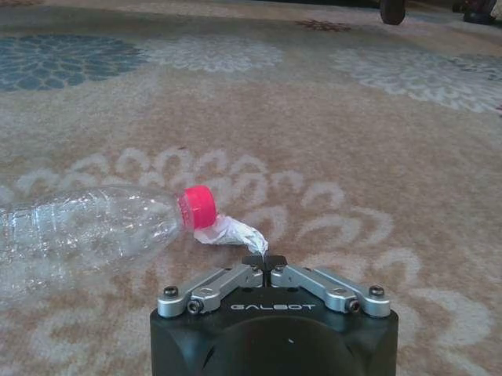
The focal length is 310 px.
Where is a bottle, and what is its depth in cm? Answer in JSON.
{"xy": [65, 240], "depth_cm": 18.1}
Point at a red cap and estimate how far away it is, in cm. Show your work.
Location: (198, 205)
Opposite edges: (192, 186), (203, 227)
Span in the image = √((203 - 192)² + (227 - 186)²) = 42 px
Actual span ≈ 3.2 cm
Depth = focal length · actual span / span in the image = 310 · 3.2 / 42 = 23.6 cm
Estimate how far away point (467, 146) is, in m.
0.407
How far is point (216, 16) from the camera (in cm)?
106.7
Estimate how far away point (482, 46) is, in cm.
97.1
